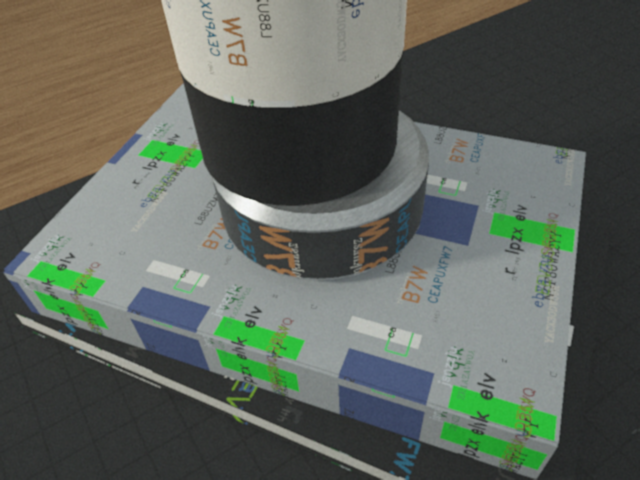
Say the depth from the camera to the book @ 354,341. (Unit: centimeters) Somewhere near 19.5 centimeters.
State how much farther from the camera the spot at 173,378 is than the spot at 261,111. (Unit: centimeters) Close to 5.5 centimeters.
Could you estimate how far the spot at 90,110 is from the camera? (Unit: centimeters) Its depth is about 163.3 centimeters.
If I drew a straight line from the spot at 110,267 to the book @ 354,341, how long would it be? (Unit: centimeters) 10.3 centimeters
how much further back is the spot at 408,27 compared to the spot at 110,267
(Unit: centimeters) I'd say 166.0 centimeters.
